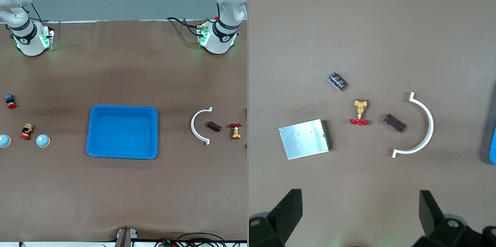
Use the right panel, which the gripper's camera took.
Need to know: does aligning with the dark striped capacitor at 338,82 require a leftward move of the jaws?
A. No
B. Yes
B

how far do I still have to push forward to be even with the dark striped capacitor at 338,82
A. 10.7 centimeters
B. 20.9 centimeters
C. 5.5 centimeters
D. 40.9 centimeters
D

